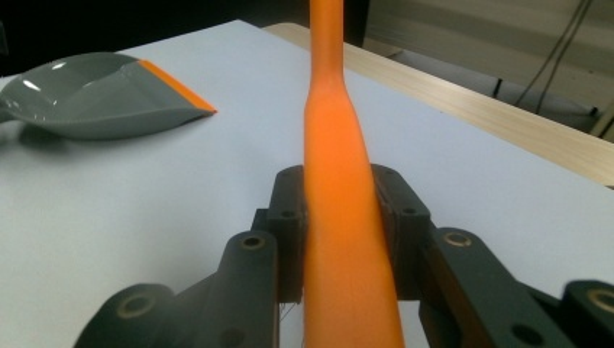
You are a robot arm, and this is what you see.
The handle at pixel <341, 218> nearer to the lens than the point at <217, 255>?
Yes
